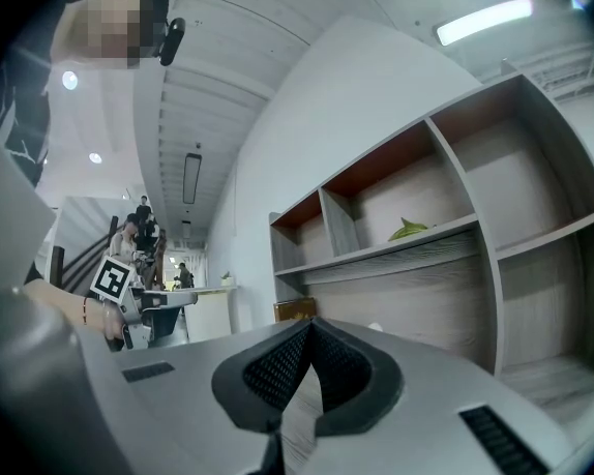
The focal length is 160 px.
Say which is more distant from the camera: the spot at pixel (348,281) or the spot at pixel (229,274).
the spot at pixel (229,274)

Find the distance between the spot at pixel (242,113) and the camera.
approximately 5.1 ft

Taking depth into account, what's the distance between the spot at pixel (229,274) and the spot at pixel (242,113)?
approximately 6.2 ft

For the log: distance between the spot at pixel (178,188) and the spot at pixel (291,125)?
approximately 9.1 ft

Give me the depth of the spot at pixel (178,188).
approximately 8.5 ft

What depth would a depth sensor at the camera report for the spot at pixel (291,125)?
approximately 3.0 ft

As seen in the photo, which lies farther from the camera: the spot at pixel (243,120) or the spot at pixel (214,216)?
the spot at pixel (214,216)

